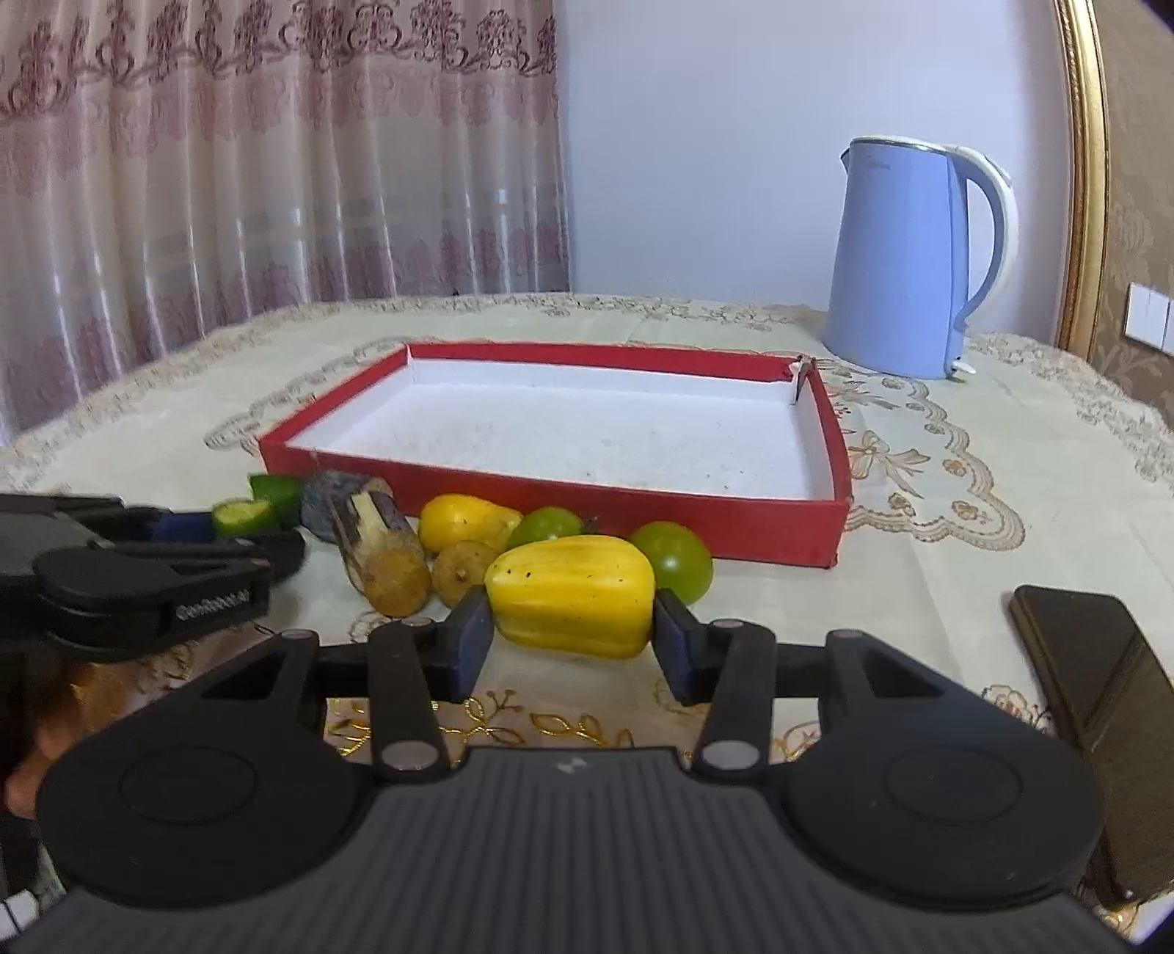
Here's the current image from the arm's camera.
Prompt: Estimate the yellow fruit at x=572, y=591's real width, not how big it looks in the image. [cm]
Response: 4.2 cm

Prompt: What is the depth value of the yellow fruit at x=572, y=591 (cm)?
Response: 12.9 cm

